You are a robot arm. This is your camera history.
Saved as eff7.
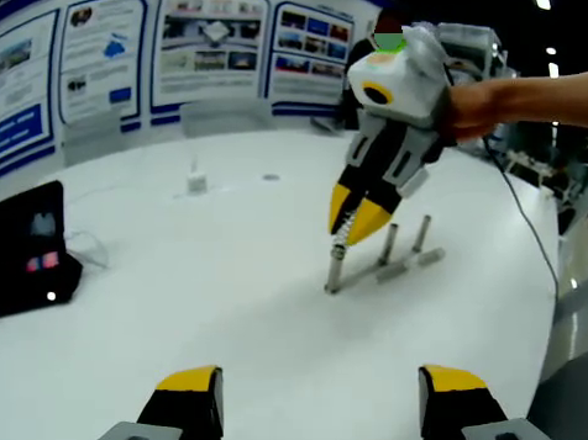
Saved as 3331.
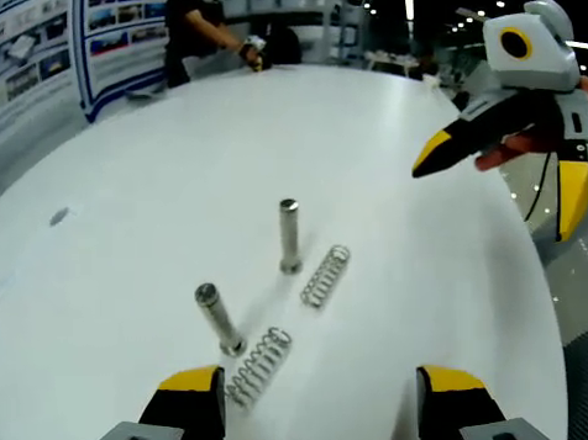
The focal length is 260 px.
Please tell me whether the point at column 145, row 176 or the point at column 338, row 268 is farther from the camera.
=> point at column 145, row 176
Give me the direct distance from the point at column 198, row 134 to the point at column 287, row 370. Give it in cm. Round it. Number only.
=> 42
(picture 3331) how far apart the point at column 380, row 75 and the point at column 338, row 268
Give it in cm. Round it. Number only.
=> 136
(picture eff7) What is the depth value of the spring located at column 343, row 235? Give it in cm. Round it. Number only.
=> 25
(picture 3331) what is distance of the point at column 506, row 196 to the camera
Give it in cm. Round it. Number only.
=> 28
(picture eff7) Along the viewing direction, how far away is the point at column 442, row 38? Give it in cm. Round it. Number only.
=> 176
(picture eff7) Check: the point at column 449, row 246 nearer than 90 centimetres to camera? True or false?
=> True
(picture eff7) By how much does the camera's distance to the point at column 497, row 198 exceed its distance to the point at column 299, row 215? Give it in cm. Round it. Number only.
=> 25
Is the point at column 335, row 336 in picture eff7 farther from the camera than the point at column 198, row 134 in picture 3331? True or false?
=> False
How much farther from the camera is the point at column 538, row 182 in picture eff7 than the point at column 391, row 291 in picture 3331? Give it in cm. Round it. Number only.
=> 350
